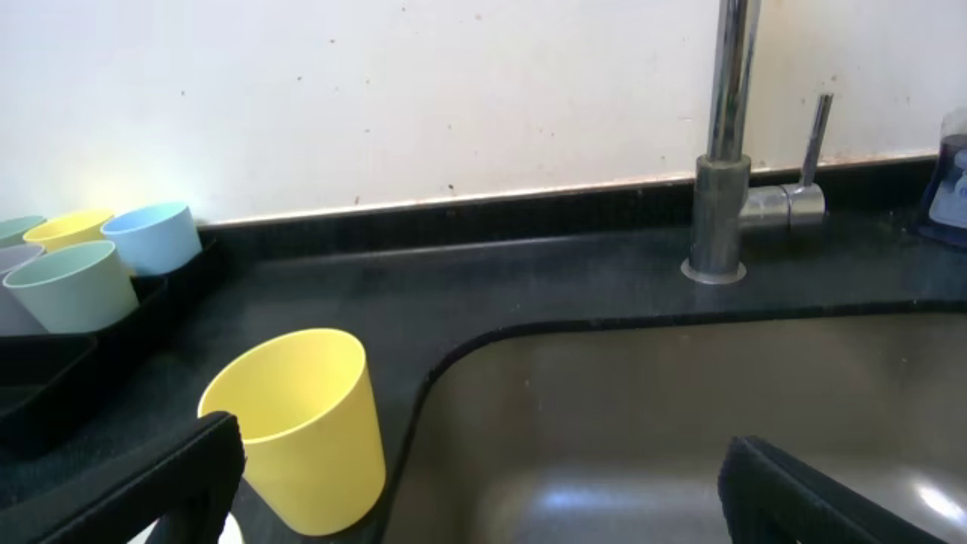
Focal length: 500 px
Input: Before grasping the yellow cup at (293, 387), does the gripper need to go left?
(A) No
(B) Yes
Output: (B) Yes
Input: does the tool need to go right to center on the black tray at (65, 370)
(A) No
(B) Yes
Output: (A) No
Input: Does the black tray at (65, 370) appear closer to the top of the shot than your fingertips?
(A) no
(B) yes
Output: (B) yes
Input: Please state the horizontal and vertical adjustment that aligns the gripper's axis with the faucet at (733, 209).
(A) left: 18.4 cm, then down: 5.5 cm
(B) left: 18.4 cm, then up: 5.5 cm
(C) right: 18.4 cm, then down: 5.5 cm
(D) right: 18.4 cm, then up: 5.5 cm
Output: (C) right: 18.4 cm, then down: 5.5 cm
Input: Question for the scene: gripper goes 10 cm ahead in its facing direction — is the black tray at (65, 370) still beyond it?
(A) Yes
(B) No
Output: (A) Yes
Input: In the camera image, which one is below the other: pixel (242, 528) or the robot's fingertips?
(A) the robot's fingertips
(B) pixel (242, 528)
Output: (B) pixel (242, 528)
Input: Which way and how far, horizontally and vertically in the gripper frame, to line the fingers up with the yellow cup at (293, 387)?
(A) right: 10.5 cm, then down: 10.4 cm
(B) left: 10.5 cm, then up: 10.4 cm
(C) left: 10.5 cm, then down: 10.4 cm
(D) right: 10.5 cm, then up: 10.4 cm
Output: (C) left: 10.5 cm, then down: 10.4 cm
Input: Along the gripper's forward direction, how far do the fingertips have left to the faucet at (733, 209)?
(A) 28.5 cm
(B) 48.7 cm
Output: (A) 28.5 cm
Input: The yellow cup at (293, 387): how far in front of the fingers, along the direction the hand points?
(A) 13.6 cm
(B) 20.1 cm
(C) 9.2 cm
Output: (A) 13.6 cm
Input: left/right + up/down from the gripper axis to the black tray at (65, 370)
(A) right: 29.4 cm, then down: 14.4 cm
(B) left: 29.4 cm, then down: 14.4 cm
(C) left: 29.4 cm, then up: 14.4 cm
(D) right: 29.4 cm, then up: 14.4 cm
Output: (B) left: 29.4 cm, then down: 14.4 cm
